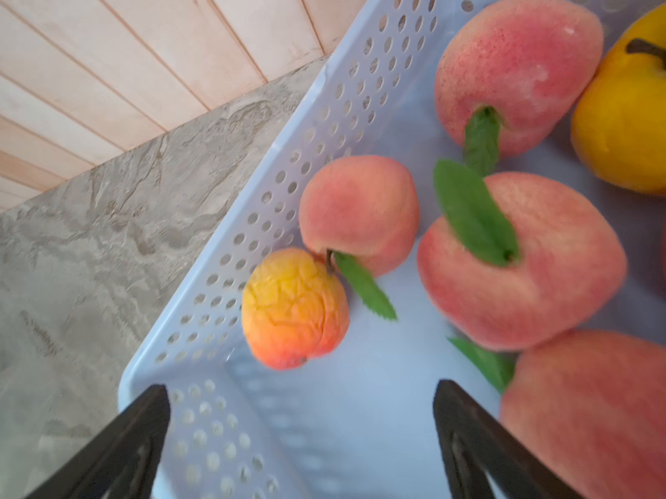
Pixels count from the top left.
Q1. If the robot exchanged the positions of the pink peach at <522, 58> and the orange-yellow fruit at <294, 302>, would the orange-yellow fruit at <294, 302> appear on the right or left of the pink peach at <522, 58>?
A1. Right

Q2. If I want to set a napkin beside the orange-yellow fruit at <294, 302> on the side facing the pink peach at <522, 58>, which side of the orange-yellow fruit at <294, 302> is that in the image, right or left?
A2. Right

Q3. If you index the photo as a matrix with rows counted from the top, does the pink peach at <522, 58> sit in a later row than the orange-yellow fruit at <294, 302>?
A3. No

